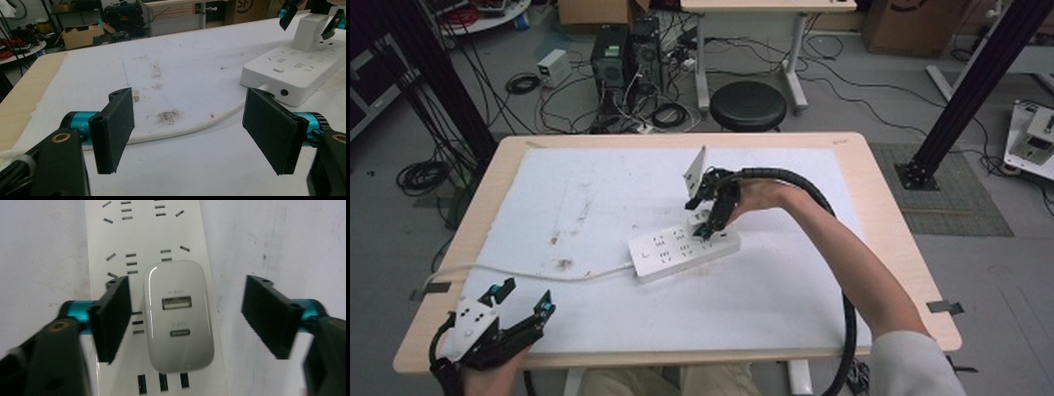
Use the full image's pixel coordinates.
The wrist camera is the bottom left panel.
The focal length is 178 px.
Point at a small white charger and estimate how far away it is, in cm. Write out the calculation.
Position in the image: (178, 316)
Edges: (169, 262), (185, 372)
Span in pixels = √((185 - 169)² + (372 - 262)²) = 111 px
True span ≈ 4.8 cm
Distance = focal length × true span / span in pixels = 178 × 4.8 / 111 = 7.7 cm
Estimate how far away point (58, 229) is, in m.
0.160
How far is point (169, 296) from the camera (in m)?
0.076
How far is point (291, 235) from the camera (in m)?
0.167
